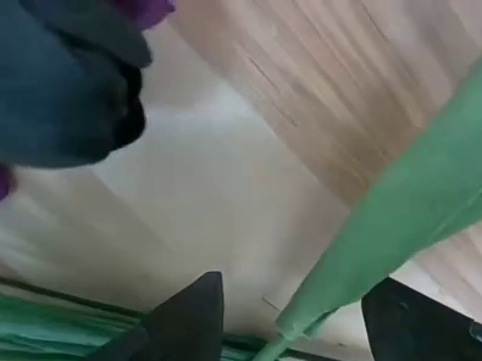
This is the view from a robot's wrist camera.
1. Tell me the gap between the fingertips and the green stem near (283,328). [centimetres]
1.5 cm
